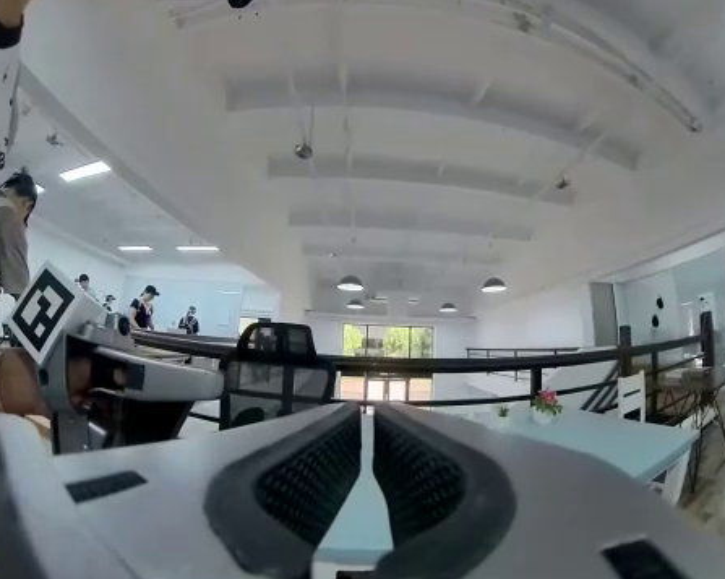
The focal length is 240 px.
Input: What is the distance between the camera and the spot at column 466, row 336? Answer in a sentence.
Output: Along the camera's viewing axis, the spot at column 466, row 336 is 279.8in out.
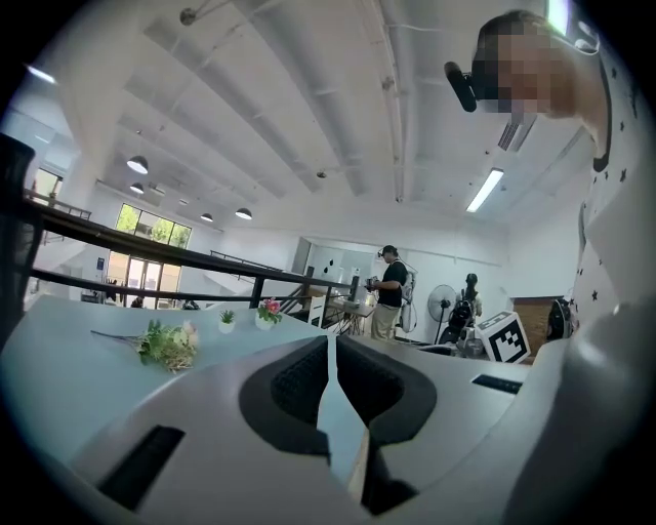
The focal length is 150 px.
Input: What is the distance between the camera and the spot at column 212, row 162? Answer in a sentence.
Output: Along the camera's viewing axis, the spot at column 212, row 162 is 134.2in out.
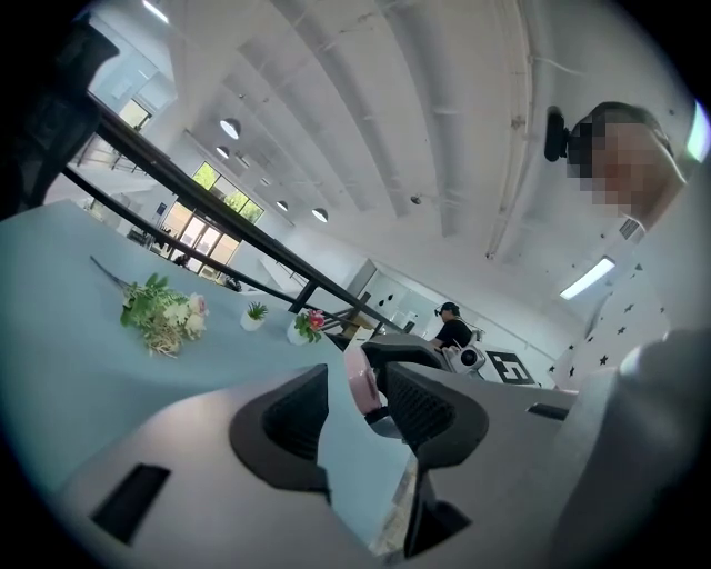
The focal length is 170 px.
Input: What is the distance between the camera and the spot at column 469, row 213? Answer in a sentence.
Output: Along the camera's viewing axis, the spot at column 469, row 213 is 114.6in out.
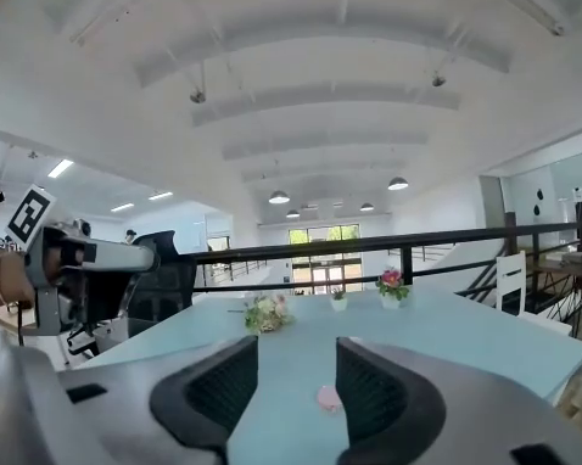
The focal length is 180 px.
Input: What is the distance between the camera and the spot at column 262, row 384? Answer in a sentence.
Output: Along the camera's viewing axis, the spot at column 262, row 384 is 10.9in out.
